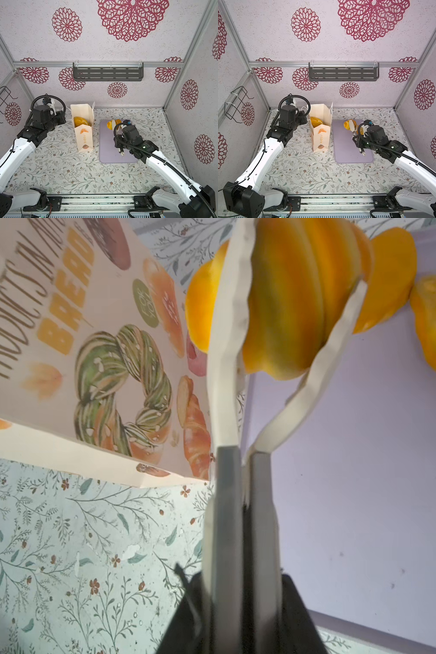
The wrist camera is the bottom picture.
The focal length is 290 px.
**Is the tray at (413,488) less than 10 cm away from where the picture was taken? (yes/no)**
No.

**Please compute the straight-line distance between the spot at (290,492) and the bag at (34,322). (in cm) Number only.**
25.0

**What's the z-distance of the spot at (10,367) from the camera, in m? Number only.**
0.159

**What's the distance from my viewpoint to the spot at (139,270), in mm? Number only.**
264

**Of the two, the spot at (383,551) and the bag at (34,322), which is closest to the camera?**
bag at (34,322)

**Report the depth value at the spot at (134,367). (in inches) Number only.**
9.5

